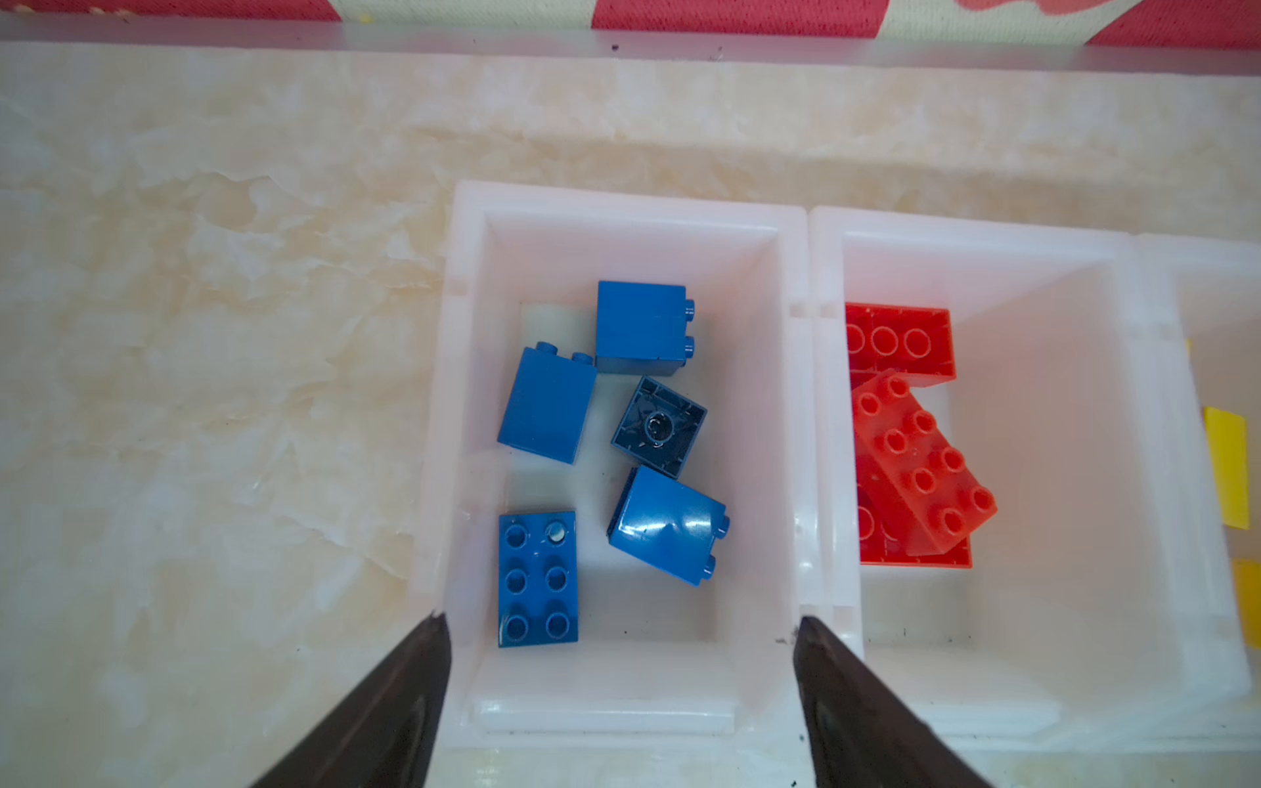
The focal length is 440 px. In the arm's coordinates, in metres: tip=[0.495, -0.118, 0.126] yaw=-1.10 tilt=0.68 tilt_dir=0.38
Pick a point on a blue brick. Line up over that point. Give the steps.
Blue brick: pixel (536, 537)
Going straight down, the gripper lands at: (604, 559)
Error right in the picture ≈ -0.029 m
Error up in the picture ≈ 0.011 m
Picture right, in the arm's axes = (cos(yaw), sin(yaw)) = (cos(-1.10), sin(-1.10)) = (0.454, -0.891)
Picture up, in the arm's axes = (-sin(yaw), cos(yaw)) = (0.891, 0.454)
Move = error right × picture right + error up × picture up = -0.029 × (0.454, -0.891) + 0.011 × (0.891, 0.454) = (-0.003, 0.031) m
Target = tip + move = (0.495, -0.118) + (-0.003, 0.031) = (0.492, -0.087) m
Length of the move = √((-0.003)² + 0.031²) = 0.031 m
Lined up before the move (within 0.02 m)? 0.031 ≥ 0.02, so no
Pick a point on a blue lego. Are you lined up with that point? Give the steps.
Blue lego: pixel (549, 400)
Going straight down, the gripper lands at: (604, 559)
Error right in the picture ≈ -0.024 m
Error up in the picture ≈ 0.061 m
Picture right, in the arm's axes = (cos(yaw), sin(yaw)) = (cos(-1.10), sin(-1.10)) = (0.454, -0.891)
Picture up, in the arm's axes = (-sin(yaw), cos(yaw)) = (0.891, 0.454)
Move = error right × picture right + error up × picture up = -0.024 × (0.454, -0.891) + 0.061 × (0.891, 0.454) = (0.043, 0.049) m
Target = tip + move = (0.495, -0.118) + (0.043, 0.049) = (0.538, -0.069) m
Length of the move = √(0.043² + 0.049²) = 0.065 m
Lined up (within 0.02 m)? 0.065 ≥ 0.02, so no
